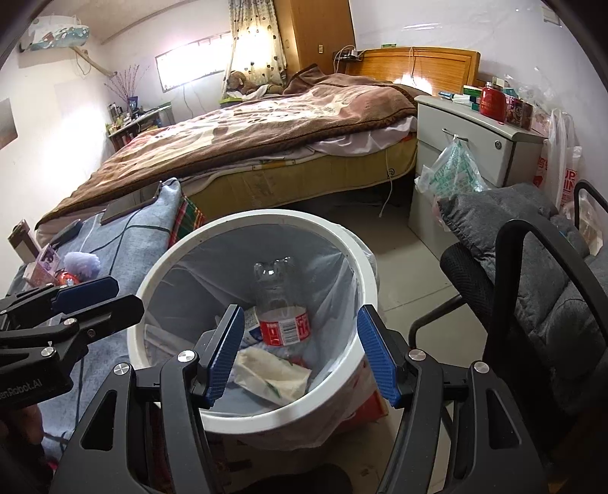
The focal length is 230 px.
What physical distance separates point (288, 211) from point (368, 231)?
2.525 feet

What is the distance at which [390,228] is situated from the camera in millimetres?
969

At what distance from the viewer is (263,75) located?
2111 mm

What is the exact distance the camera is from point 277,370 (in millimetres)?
240

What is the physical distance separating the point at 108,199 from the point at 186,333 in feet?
2.397

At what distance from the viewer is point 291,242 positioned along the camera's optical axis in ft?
0.911

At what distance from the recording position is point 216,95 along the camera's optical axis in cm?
217.5

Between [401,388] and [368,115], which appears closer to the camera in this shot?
[401,388]

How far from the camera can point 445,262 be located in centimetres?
34.4

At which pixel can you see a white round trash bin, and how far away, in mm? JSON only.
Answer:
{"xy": [365, 266], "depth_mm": 195}

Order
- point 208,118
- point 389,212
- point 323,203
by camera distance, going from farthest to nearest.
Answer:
point 208,118 > point 323,203 > point 389,212

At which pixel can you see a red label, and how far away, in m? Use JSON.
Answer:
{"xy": [281, 319], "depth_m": 0.258}

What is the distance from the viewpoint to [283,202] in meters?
0.807

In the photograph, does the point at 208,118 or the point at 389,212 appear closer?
the point at 389,212

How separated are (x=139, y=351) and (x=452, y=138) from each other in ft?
2.679

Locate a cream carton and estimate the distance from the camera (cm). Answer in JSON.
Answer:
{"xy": [271, 374], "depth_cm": 23.3}

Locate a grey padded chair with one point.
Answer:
[532,266]

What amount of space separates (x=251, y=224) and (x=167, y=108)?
9.101ft

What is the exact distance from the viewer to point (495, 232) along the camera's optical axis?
0.898 feet

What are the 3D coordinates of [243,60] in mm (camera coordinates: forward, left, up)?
(1938, 620, 2161)

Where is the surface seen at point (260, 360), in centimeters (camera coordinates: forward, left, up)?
(24.0, 4.2, -12.1)
